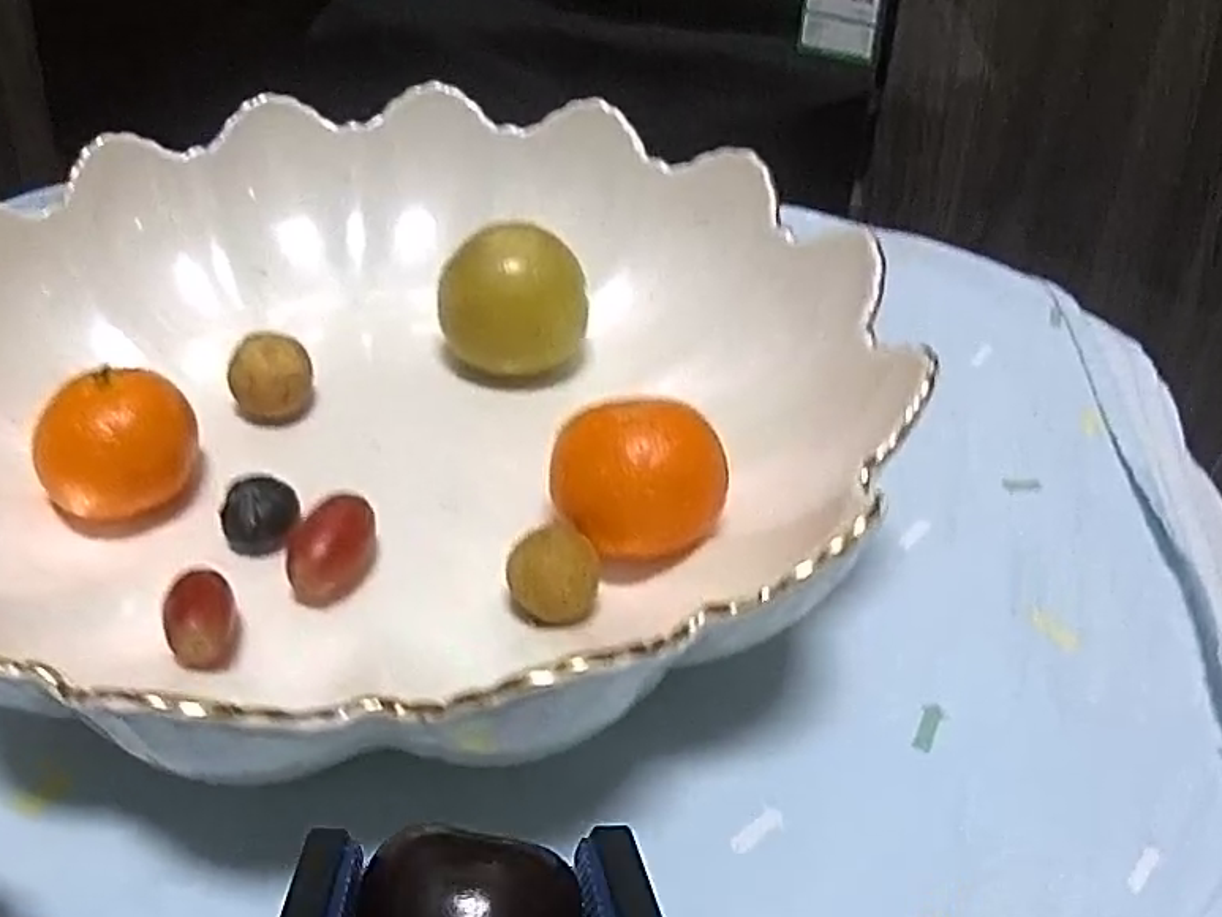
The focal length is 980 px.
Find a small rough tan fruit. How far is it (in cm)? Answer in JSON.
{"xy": [552, 569], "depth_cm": 21.7}
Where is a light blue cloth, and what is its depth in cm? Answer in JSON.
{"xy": [1001, 819], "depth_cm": 19.1}
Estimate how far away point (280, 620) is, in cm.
23.1
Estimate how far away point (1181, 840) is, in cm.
18.0
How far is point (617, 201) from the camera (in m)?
0.310
